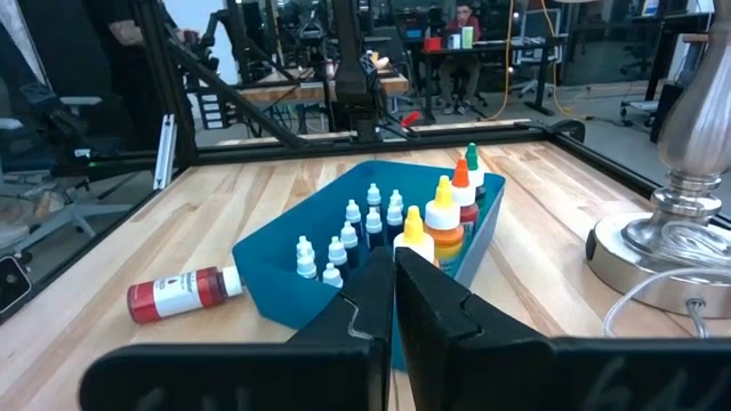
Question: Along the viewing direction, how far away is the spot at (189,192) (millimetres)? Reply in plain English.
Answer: The distance from the camera to the spot at (189,192) is 610 mm.

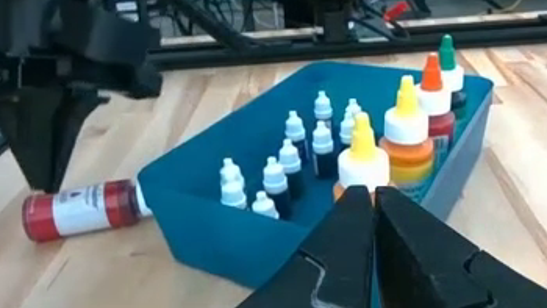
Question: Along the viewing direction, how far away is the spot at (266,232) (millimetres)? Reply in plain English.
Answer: The distance from the camera to the spot at (266,232) is 286 mm.

